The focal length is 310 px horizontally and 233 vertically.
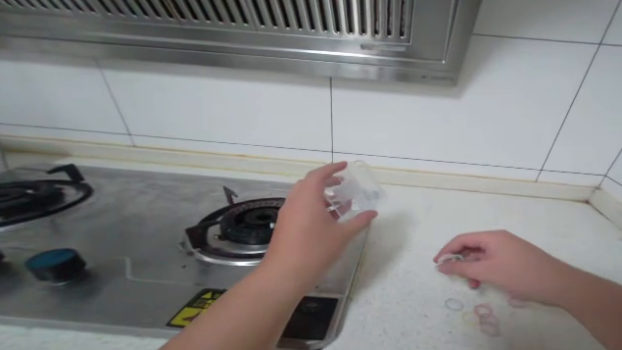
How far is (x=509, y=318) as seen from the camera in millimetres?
279

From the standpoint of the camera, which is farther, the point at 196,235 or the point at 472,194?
the point at 472,194

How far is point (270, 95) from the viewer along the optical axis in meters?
0.67

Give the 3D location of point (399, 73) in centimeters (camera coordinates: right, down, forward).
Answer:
(15.4, -23.4, 53.6)

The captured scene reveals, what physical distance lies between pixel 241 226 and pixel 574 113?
2.090ft

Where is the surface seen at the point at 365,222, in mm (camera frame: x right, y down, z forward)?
(53, 63, 298)

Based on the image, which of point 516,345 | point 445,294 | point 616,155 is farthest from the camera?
point 616,155

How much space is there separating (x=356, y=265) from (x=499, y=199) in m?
0.37

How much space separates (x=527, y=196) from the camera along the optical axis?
21.83 inches

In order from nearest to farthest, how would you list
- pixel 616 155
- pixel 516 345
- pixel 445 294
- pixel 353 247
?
pixel 516 345
pixel 445 294
pixel 353 247
pixel 616 155

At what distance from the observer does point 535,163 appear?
55.4 centimetres

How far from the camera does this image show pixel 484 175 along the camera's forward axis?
59.1 centimetres

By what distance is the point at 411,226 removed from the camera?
477 millimetres

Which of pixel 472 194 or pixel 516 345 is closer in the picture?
pixel 516 345

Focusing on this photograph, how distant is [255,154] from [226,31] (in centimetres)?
29.8

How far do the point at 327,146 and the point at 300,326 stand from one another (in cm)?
47.8

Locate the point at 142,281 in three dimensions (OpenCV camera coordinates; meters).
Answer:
(-0.186, 0.164, 0.406)

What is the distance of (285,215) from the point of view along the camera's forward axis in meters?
0.29

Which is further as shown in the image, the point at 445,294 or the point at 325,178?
the point at 445,294

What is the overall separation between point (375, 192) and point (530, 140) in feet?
1.13

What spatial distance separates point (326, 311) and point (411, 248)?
0.17 m

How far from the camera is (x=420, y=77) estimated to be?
20.36 inches

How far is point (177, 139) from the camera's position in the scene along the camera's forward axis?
0.80 m
